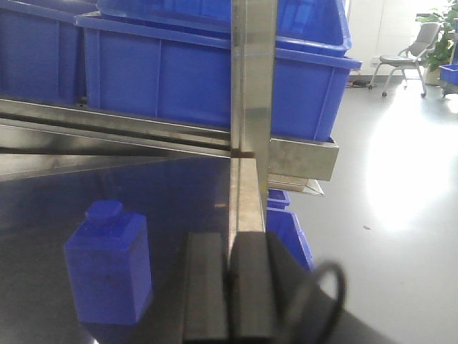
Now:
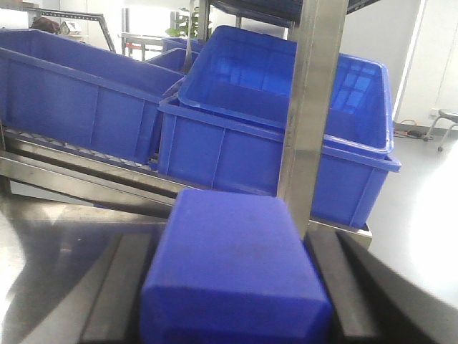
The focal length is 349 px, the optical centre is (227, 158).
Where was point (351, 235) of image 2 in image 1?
[316, 148]
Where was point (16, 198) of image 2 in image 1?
out of view
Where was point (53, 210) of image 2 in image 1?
out of view
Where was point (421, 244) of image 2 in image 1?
[377, 180]
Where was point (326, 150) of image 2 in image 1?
[281, 53]
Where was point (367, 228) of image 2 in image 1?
[332, 141]
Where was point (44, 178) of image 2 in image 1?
out of view
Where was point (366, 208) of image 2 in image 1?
[329, 116]
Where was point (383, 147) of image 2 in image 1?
[342, 44]
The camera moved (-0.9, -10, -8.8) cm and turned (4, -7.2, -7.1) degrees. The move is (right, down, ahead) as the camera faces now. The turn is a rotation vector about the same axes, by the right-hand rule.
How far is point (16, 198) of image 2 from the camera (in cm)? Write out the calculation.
Match in image 1: out of view, so can't triangulate
Depth by eye ≈ 68.0 cm
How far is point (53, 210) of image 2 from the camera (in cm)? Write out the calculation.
Match in image 1: out of view, so can't triangulate
Depth by eye ≈ 65.1 cm
